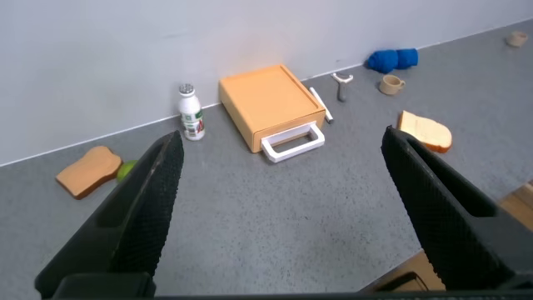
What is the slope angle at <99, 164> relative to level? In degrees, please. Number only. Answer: 1
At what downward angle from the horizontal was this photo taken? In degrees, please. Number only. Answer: 50
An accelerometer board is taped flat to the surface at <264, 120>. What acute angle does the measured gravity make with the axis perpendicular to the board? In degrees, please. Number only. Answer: 6
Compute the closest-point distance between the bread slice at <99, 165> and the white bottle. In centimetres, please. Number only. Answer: 15.0
